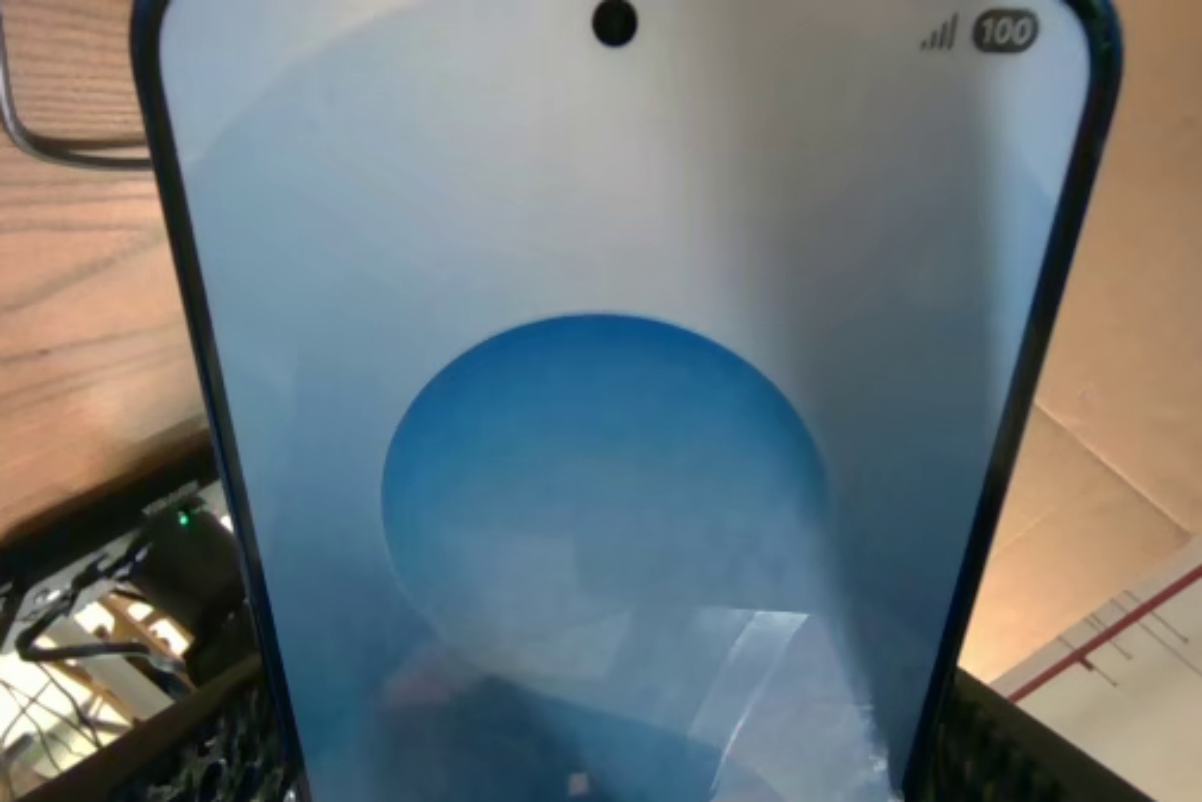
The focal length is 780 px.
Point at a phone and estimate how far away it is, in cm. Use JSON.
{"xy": [620, 253], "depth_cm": 6.7}
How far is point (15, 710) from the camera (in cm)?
45.9
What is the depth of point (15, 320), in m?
0.29
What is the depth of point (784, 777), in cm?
9.1
